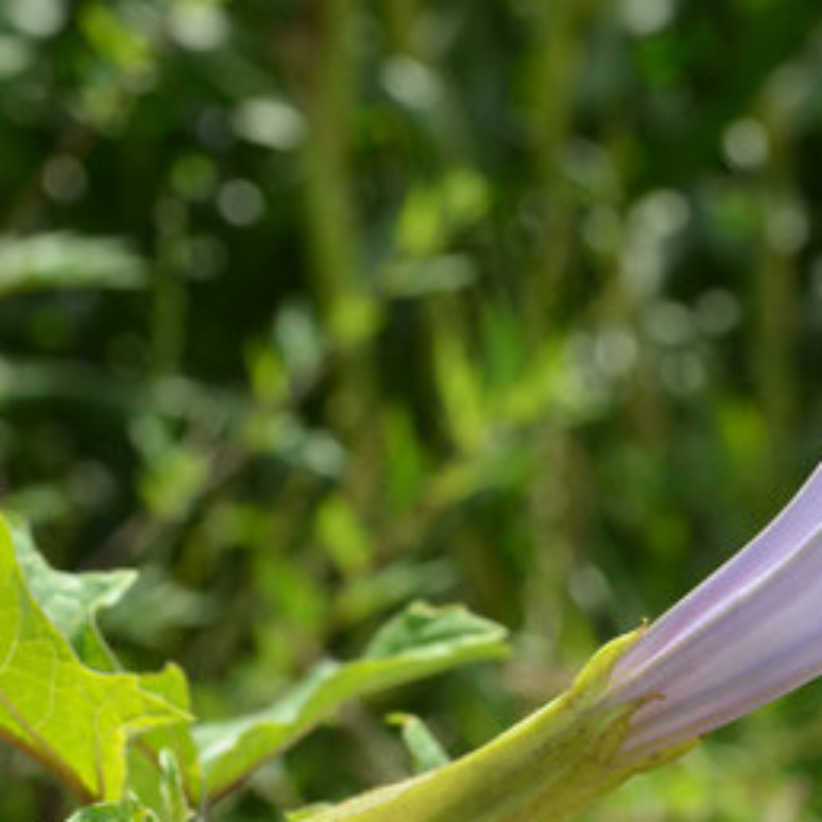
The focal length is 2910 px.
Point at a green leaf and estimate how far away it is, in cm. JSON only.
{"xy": [345, 683], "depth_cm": 26.9}
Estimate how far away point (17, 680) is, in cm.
24.2
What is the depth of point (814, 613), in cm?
24.1
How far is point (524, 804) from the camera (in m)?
0.243
